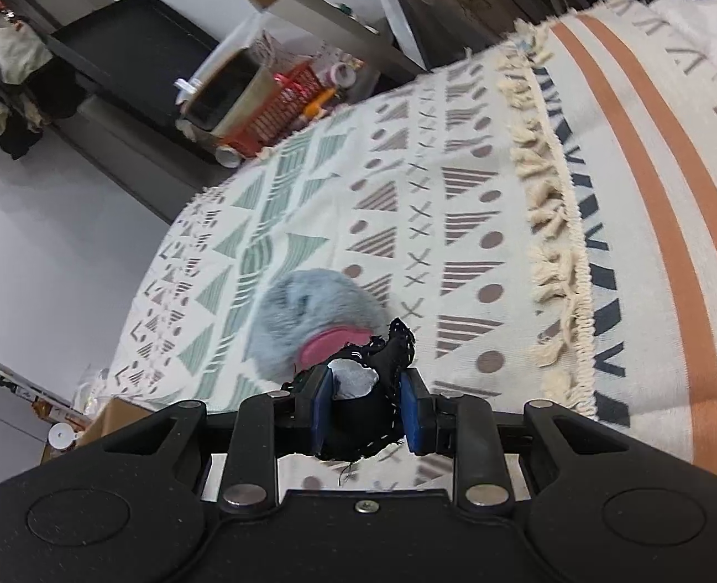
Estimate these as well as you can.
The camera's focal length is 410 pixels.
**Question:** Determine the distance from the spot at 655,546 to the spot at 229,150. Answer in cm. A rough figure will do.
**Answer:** Approx. 89 cm

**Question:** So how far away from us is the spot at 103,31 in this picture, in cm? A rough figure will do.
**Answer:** Approx. 67 cm

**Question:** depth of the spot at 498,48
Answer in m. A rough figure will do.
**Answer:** Approx. 0.38 m

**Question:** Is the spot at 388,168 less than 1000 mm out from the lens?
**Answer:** Yes

